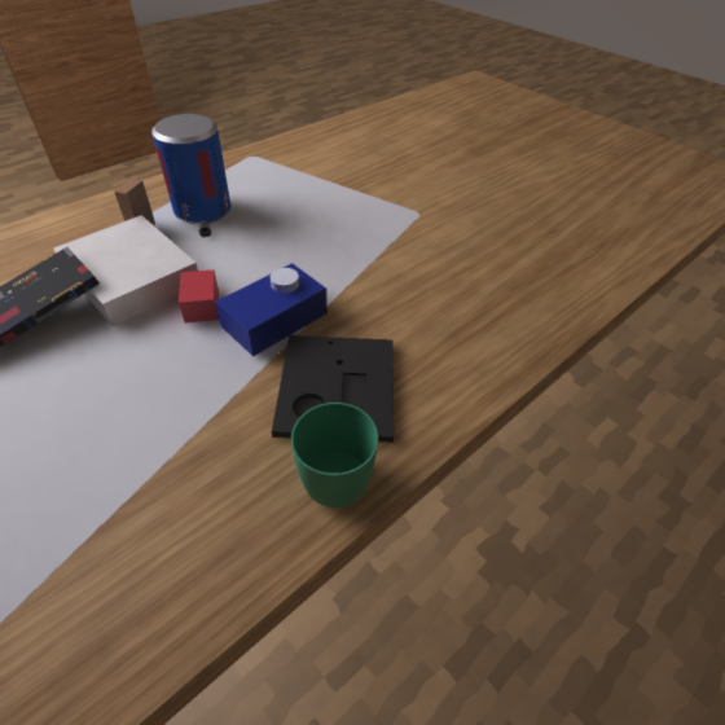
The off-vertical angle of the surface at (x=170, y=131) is 88°.
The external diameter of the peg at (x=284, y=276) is 1.1 inches.
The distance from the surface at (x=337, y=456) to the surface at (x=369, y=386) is 3.0 inches.
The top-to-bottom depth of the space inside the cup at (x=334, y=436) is 2.2 inches.
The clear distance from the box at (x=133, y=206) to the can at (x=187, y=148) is 1.0 inches.
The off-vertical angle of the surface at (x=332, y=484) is 3°.
